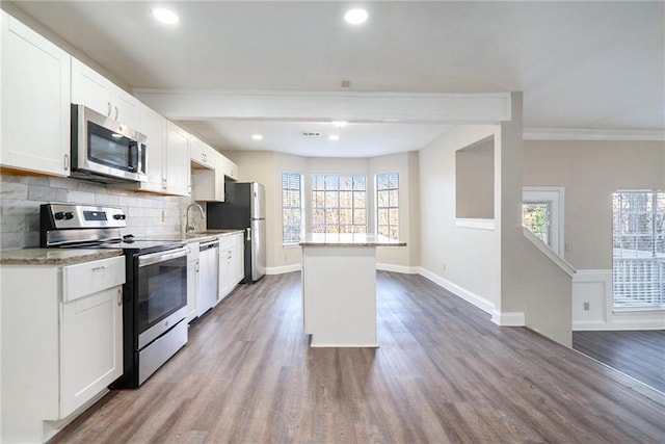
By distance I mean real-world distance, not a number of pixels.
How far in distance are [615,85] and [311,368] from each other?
13.7 feet

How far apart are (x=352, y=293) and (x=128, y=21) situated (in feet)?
8.86

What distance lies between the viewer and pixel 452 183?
489 centimetres

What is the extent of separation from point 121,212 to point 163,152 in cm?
73

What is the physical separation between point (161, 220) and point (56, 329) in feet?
7.40

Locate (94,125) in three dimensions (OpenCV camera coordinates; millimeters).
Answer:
(-1628, -660, 2119)

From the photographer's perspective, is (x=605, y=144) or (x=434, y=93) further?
(x=605, y=144)

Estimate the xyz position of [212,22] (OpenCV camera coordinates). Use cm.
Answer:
(-84, -139, 216)

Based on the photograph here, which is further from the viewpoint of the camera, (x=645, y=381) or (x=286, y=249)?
(x=286, y=249)

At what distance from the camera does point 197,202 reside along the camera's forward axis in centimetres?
499

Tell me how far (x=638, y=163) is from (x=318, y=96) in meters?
5.44

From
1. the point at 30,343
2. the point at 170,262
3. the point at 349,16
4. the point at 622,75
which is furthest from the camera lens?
the point at 622,75

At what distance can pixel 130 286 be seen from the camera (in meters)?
2.07

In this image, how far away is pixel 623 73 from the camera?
299 centimetres

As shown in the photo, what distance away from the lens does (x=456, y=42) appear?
2.38 meters

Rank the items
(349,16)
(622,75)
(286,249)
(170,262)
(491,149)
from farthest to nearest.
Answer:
1. (286,249)
2. (491,149)
3. (622,75)
4. (170,262)
5. (349,16)

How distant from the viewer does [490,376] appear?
2285mm

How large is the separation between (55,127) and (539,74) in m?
3.89

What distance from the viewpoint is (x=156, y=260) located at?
2301 millimetres

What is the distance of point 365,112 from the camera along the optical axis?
11.0ft

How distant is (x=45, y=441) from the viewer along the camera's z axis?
5.29 ft

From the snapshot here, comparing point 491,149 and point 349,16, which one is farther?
point 491,149

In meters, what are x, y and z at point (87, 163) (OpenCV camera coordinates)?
(-1.60, -0.38, 2.03)
